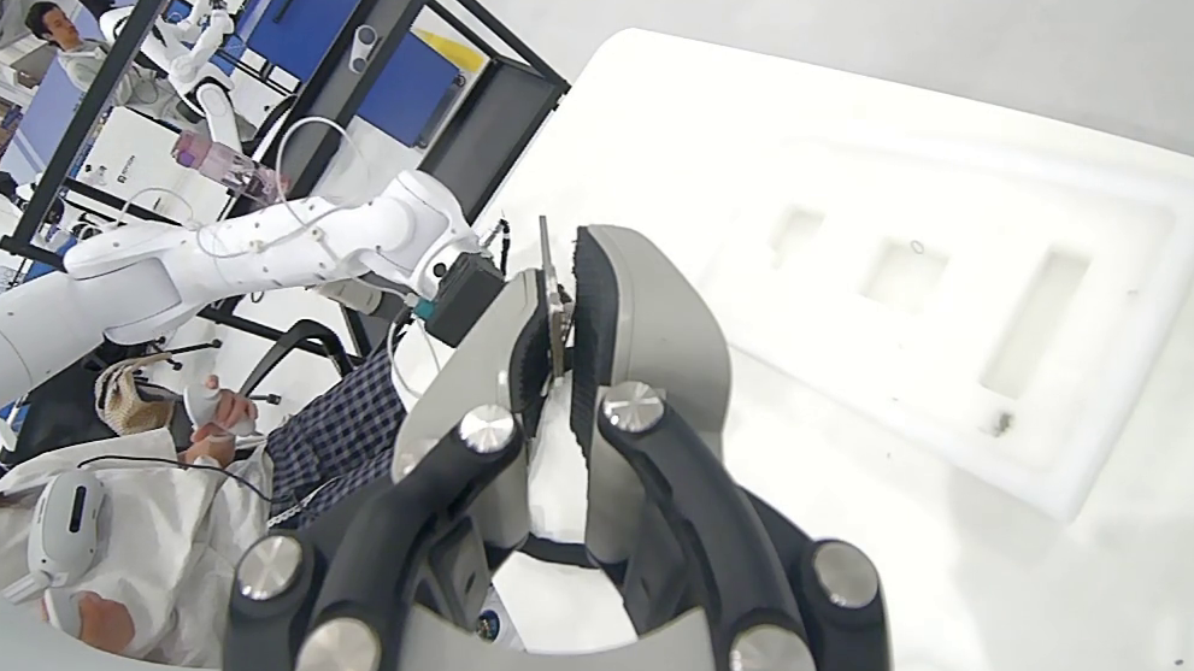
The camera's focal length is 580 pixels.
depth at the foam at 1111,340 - 31.1 cm
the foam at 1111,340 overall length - 31.8 cm
